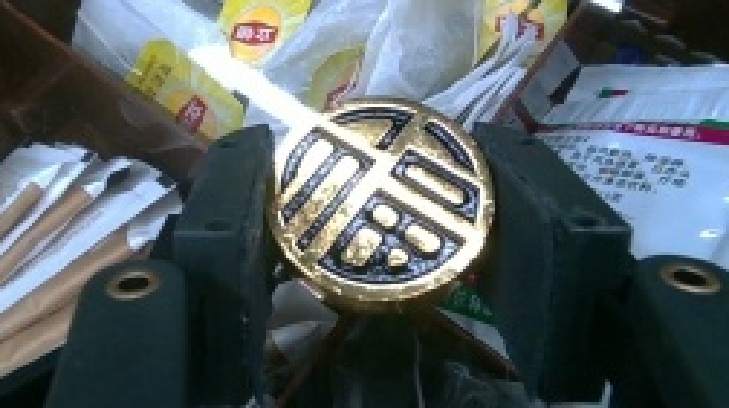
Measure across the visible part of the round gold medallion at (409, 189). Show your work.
Real span ≈ 3.1 cm
Edges: (283, 253), (482, 153)
Span in pixels = √((482 - 283)² + (253 - 153)²) = 223 px
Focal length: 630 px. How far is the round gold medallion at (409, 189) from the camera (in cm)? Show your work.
Distance = focal length · real span / span in pixels = 630 · 3.1 / 223 = 8.8 cm
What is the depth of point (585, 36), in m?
0.17
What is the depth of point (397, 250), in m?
0.08
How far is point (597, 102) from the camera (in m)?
0.17
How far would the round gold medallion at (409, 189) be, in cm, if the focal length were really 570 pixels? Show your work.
Distance = focal length · real span / span in pixels = 570 · 3.1 / 223 = 7.9 cm
